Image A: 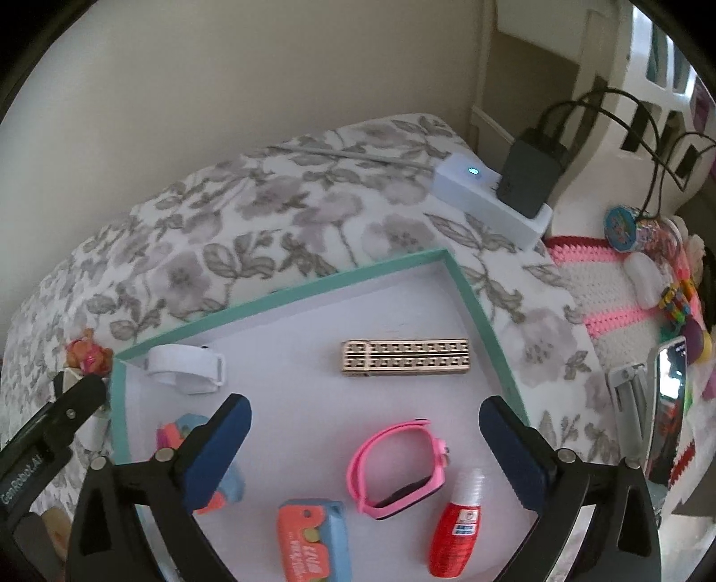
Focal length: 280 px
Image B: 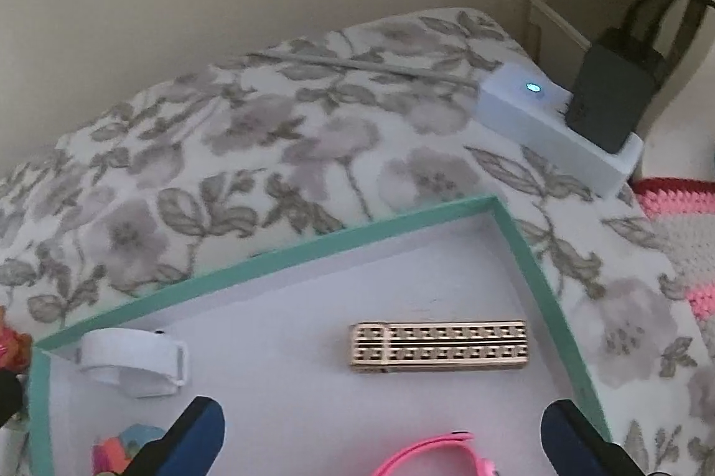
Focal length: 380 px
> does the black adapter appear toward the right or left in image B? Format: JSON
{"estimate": "right"}
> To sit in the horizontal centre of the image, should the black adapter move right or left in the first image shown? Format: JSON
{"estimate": "left"}
